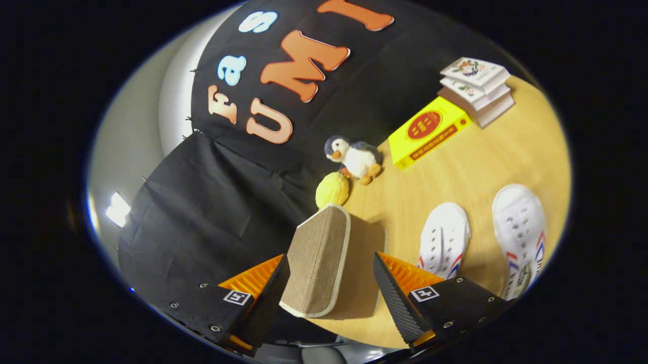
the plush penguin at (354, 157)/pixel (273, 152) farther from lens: pixel (273, 152)
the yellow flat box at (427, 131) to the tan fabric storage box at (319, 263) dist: 456mm
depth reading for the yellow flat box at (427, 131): 381mm
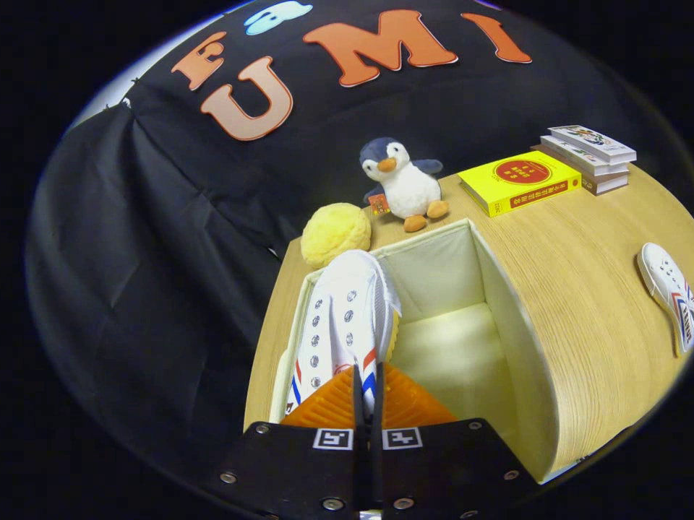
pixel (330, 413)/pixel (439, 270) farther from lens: pixel (439, 270)
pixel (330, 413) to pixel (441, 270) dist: 212mm
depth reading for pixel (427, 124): 548mm
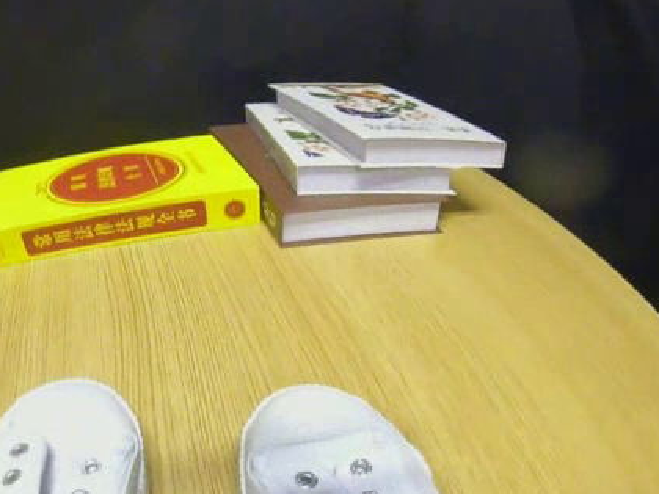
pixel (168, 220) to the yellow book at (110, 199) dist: 56mm
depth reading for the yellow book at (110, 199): 429mm
